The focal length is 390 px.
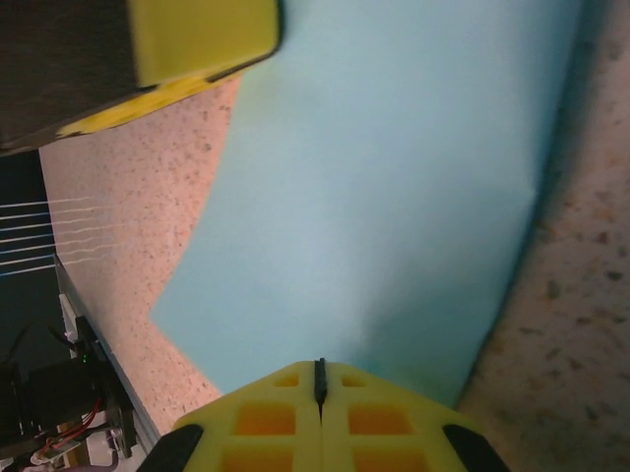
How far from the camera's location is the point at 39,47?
0.078 metres

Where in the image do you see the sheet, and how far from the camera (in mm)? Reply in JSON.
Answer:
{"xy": [394, 197], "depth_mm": 86}

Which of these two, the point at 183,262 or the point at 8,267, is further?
the point at 8,267

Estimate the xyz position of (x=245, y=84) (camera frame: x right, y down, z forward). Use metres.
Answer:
(-0.023, -0.050, 0.122)

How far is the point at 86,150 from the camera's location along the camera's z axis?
31.9 centimetres

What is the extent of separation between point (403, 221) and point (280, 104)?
52 millimetres

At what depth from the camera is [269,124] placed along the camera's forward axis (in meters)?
0.116

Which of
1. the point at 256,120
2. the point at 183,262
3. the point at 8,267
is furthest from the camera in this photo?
the point at 8,267

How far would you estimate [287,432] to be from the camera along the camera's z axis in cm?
7.1

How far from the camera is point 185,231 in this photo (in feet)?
0.595

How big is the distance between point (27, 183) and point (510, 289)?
2.333 feet

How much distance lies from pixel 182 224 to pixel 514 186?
15.3 cm

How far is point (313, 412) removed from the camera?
6.7 centimetres

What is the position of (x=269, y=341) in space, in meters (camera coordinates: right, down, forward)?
(-0.017, 0.037, 0.140)

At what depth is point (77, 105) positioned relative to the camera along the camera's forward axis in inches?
3.25

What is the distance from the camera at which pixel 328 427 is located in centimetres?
6.2

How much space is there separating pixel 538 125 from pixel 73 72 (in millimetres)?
91

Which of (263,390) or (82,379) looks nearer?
(263,390)
